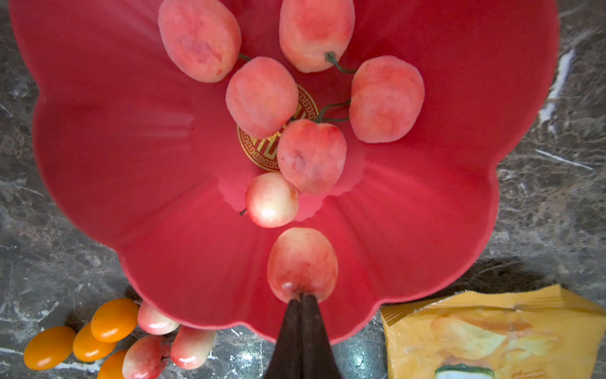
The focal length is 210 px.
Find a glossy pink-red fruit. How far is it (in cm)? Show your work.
Pixel: (301, 262)
Endpoints: (267, 265), (338, 265)
Size in pixels = 338 - 267 = 71 px
Physical size: about 3.4 cm
Depth = focal length * physical size / size in pixels = 210 * 3.4 / 71 = 10.1 cm
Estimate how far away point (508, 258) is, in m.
0.163
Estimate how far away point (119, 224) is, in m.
0.133
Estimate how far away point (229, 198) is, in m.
0.167
